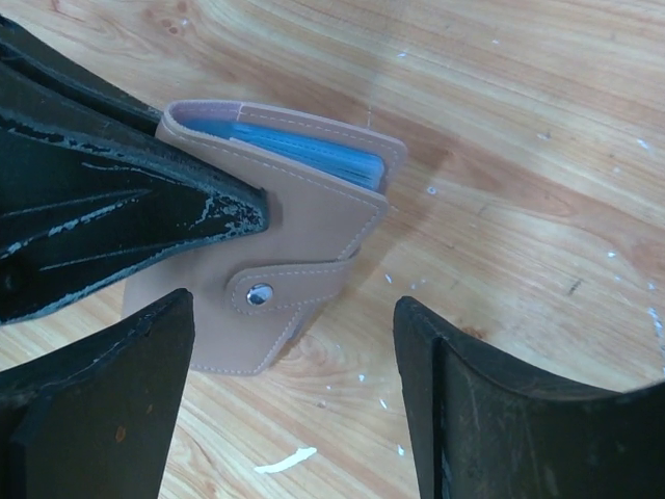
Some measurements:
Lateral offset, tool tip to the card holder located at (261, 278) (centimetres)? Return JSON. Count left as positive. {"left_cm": 1.1}
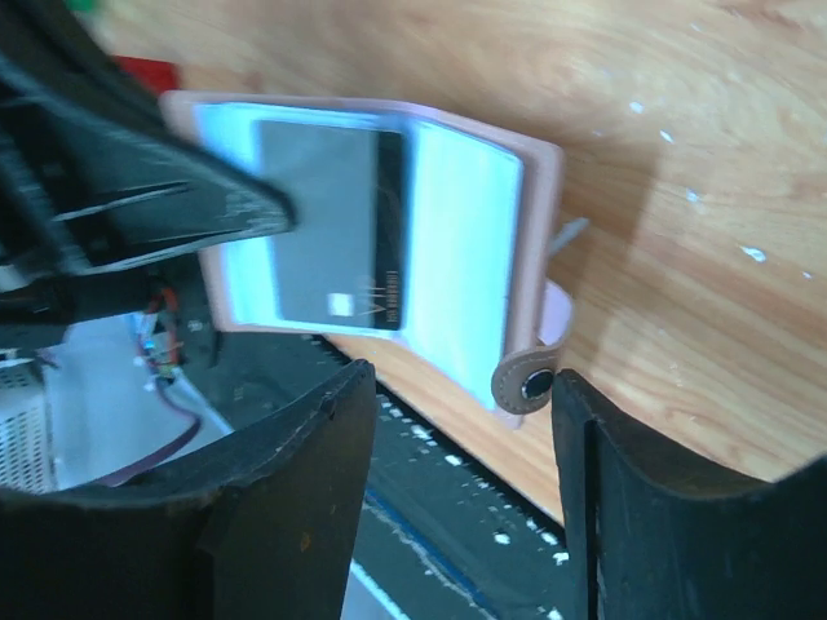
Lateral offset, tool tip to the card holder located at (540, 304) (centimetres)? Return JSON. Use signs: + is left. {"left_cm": -2.4}
